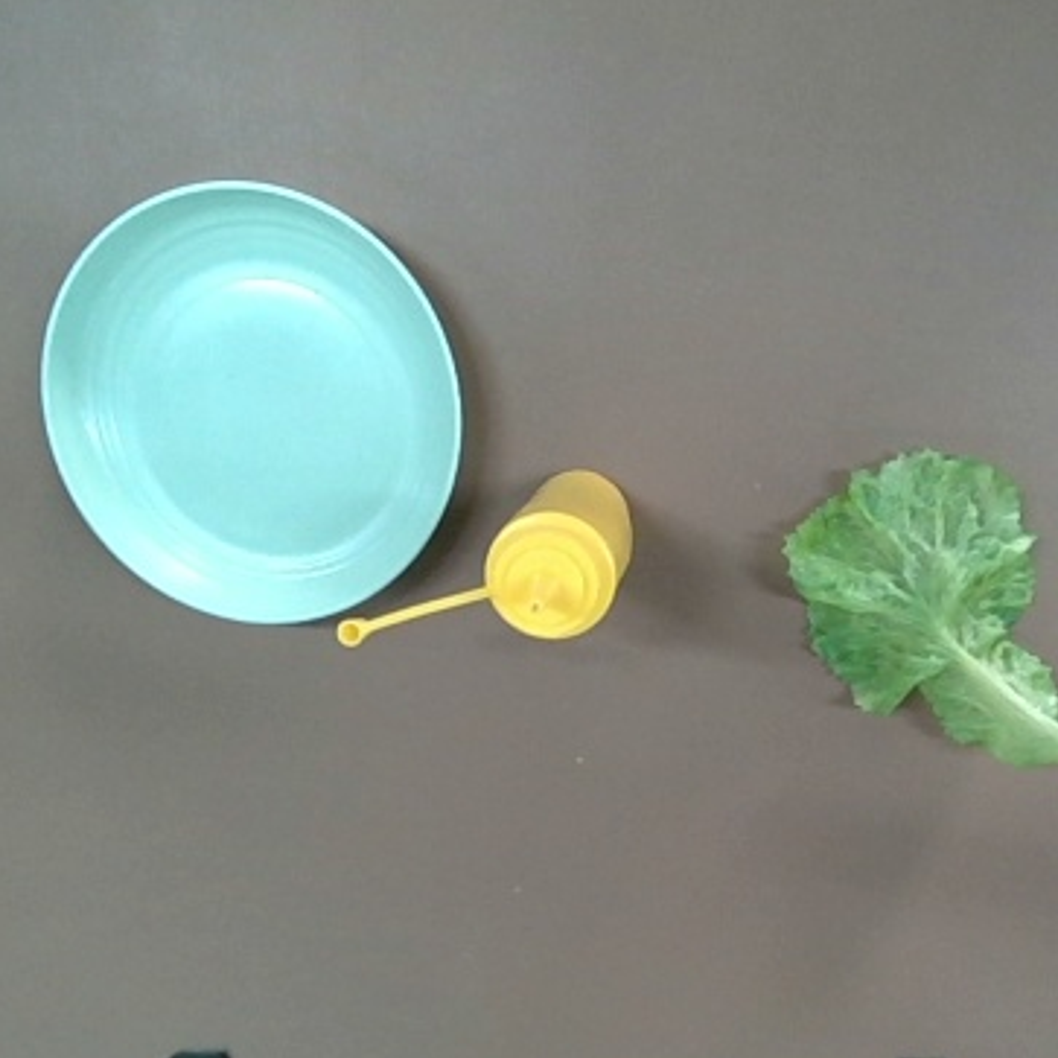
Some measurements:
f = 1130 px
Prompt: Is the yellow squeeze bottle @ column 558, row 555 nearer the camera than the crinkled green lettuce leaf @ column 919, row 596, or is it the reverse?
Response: the yellow squeeze bottle

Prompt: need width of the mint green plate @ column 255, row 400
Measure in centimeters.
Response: 19.9 centimeters

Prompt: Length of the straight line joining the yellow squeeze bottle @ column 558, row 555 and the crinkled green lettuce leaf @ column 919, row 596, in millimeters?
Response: 200 millimeters

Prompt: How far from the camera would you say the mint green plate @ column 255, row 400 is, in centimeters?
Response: 53.5 centimeters

